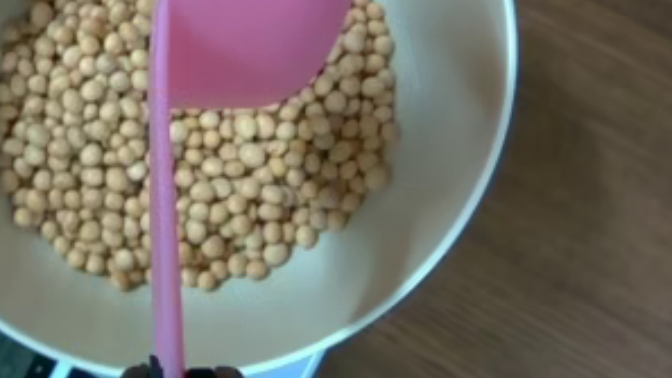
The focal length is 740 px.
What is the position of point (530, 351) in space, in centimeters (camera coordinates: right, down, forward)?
(6.5, 5.6, 28.0)

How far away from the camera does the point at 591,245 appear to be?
0.934ft

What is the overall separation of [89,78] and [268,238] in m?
0.075

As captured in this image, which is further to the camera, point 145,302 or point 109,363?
point 145,302

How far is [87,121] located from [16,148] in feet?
0.079

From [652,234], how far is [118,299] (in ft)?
0.618

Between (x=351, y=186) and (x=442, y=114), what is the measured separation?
3.7 centimetres

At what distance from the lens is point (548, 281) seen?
0.283 m

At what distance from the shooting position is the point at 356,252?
21.6 centimetres

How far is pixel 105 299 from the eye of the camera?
210 millimetres

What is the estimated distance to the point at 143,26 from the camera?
0.728 feet

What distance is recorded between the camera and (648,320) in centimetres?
28.4

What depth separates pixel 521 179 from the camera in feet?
0.935

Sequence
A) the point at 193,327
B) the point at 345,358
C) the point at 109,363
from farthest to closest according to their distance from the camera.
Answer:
the point at 345,358 → the point at 193,327 → the point at 109,363

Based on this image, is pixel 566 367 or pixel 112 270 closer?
pixel 112 270

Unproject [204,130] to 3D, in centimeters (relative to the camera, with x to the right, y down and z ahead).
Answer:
(-4.2, -1.9, 22.9)

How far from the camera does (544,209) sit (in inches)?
11.21

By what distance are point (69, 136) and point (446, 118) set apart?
0.111 m

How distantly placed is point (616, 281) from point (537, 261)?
27mm

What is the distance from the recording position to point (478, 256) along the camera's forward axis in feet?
0.924

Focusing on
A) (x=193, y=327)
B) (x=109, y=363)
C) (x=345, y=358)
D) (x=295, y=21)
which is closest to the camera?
(x=295, y=21)

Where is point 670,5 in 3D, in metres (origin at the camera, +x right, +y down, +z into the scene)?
(0.120, -0.068, 0.294)

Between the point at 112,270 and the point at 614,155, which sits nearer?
the point at 112,270
